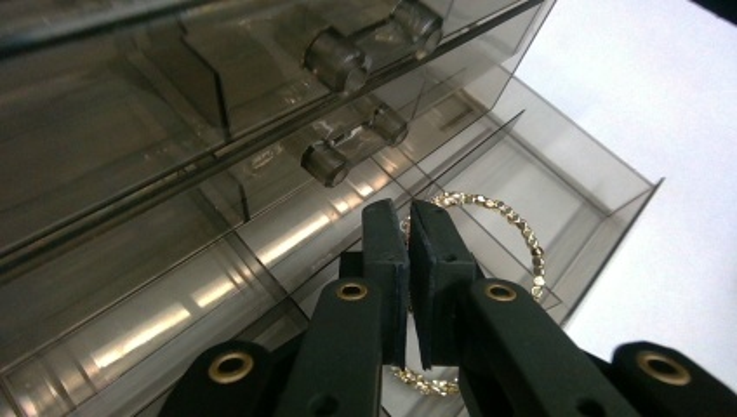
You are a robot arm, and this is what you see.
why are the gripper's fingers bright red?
they aren't red, the gripper's fingers are black.

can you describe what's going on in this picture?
a black gripper is reaching over a clear, smoky plastic organizer with an open, divided drawer. a gold beaded loop that looks like a bracelet or necklace lies under the gripper's fingers. the surface around it is plain white.

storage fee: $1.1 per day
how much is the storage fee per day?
$1.1 per day

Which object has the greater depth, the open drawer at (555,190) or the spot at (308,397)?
the open drawer at (555,190)

